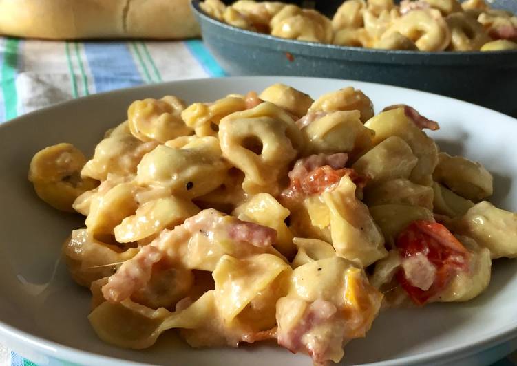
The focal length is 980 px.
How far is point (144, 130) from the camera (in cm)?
36.9
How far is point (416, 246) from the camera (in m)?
0.315
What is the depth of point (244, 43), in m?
0.466
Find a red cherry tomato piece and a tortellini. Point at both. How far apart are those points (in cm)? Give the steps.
Red cherry tomato piece: at (434, 253), depth ≈ 31.3 cm
Tortellini: at (260, 144), depth ≈ 34.0 cm
Offset across the image ≈ 6.6 cm
Depth offset = 34.0 - 31.3 = 2.7 cm
Total distance = √(offset across the image² + depth offset²) = √(6.6² + 2.7²) = 7.1 cm
